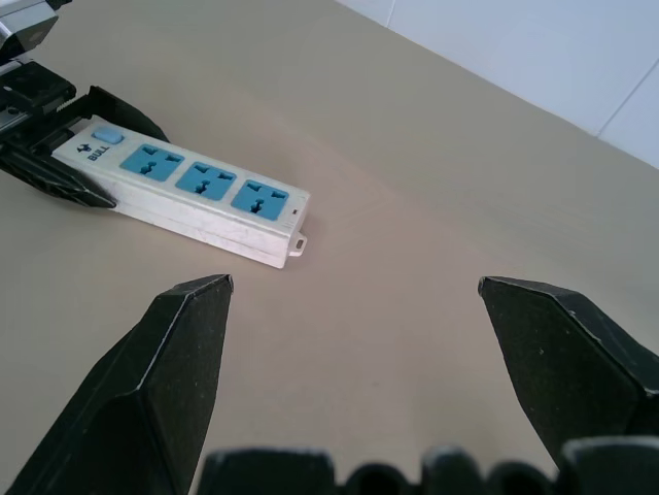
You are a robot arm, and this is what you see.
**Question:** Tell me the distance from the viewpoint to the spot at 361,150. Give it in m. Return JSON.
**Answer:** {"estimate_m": 0.440}

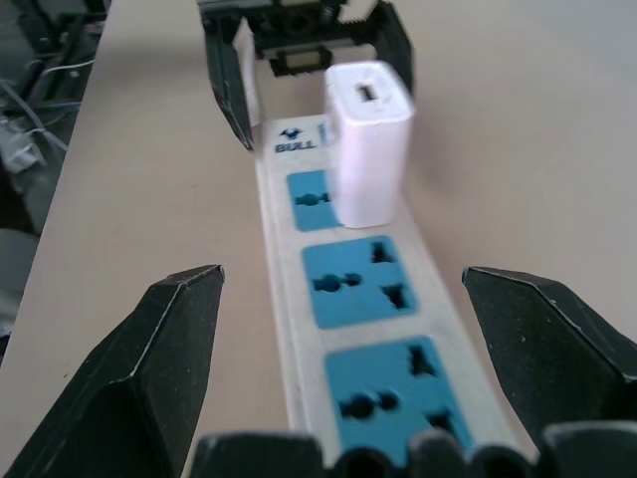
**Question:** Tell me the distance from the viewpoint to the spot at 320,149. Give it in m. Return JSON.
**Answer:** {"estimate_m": 0.186}

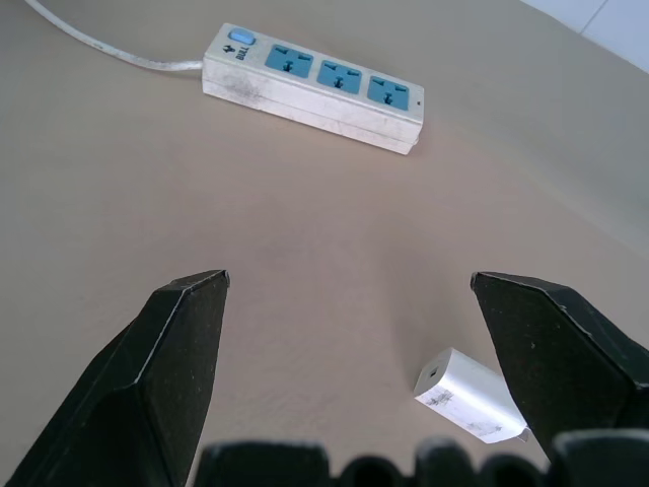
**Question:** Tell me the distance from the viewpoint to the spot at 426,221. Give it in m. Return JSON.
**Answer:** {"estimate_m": 0.321}

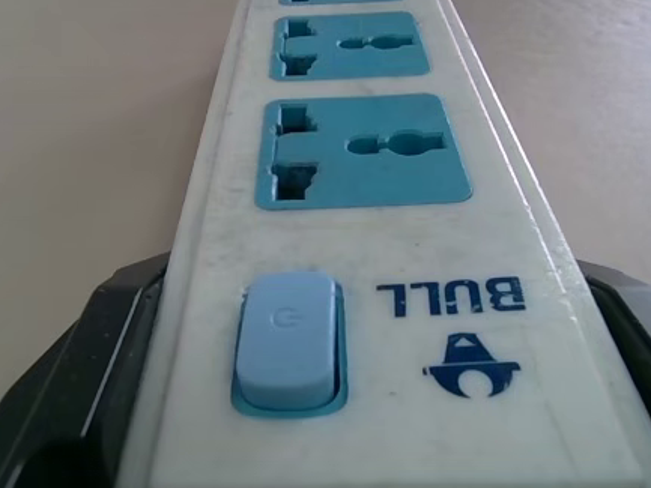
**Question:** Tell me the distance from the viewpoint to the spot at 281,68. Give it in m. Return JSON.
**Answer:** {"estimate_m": 0.118}

